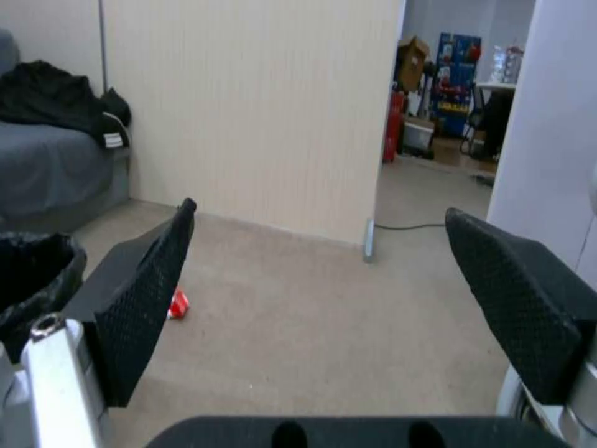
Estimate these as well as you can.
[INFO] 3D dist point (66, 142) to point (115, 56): 45.5 cm
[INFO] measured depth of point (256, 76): 131.1 cm
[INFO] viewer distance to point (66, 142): 109.6 cm
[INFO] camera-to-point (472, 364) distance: 83.3 cm
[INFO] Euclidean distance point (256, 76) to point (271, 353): 90.5 cm
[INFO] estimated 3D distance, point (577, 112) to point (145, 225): 170.2 cm
